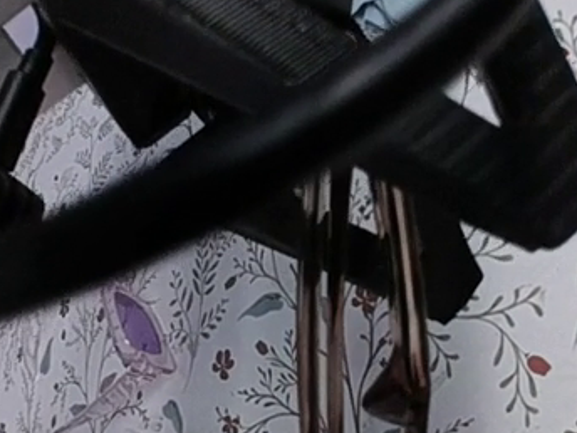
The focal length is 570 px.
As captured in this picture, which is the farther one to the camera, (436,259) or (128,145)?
(128,145)

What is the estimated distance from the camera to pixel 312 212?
132 mm

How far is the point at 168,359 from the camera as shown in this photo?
1.121ft

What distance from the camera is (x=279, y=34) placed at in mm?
59

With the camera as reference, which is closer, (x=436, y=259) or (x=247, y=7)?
(x=247, y=7)

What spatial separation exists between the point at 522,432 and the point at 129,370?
257mm

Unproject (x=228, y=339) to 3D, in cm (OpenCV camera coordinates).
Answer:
(-3.4, 6.9, 31.7)

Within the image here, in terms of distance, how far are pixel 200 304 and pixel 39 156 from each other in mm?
362

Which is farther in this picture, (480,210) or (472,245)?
(472,245)

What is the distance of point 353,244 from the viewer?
0.131 meters

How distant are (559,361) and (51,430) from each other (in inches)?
14.77

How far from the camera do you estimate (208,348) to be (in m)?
0.325

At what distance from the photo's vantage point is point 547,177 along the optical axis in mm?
60

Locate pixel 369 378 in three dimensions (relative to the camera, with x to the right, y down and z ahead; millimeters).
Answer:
(36, 74, 253)

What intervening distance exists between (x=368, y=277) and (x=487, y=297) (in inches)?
4.90

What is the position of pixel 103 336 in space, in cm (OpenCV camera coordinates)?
(-13.7, 8.5, 39.8)

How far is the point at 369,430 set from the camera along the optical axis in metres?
0.244

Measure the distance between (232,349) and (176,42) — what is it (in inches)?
10.59

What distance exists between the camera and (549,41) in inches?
2.42

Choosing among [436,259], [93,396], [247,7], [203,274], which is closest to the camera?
[247,7]

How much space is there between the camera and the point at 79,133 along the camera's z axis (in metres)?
0.550

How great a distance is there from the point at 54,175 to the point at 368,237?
497 millimetres

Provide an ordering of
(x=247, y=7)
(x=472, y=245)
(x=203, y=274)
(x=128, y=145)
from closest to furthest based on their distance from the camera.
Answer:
(x=247, y=7), (x=472, y=245), (x=203, y=274), (x=128, y=145)
